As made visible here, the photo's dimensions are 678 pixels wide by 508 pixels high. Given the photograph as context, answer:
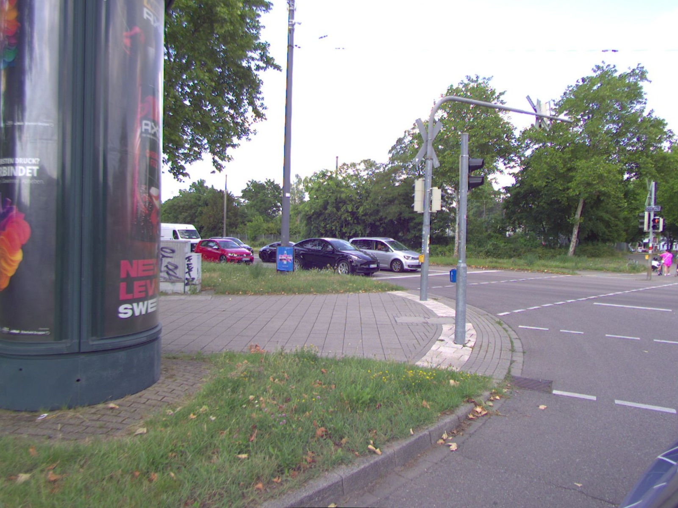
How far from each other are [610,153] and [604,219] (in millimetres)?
13160

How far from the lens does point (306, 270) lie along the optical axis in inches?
680

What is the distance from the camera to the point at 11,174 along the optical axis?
367cm

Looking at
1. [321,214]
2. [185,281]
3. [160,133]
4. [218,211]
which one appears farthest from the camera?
[218,211]

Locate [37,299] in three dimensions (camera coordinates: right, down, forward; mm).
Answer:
(-2613, 383, 3613)

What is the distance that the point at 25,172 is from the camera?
358cm

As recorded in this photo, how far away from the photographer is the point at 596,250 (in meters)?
38.8

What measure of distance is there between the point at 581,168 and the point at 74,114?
3213cm

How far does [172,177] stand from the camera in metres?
14.4

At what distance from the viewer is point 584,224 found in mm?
38187

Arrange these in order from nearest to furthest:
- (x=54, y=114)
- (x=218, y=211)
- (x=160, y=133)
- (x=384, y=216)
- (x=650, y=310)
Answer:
1. (x=54, y=114)
2. (x=160, y=133)
3. (x=650, y=310)
4. (x=384, y=216)
5. (x=218, y=211)

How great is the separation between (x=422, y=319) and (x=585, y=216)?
38.9 metres

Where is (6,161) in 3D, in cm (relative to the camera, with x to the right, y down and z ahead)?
(-292, -79, 365)

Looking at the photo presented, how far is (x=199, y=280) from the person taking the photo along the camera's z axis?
12.0 meters

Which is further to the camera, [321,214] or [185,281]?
[321,214]

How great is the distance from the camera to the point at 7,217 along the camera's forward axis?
11.9 feet

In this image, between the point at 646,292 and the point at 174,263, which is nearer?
the point at 174,263

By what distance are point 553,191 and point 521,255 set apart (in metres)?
6.16

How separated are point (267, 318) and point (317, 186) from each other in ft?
113

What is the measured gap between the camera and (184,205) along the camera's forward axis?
75.3m

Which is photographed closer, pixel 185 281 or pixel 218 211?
pixel 185 281

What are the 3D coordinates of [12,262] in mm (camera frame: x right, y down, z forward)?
(-2860, 73, 3646)

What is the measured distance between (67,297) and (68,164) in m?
1.12
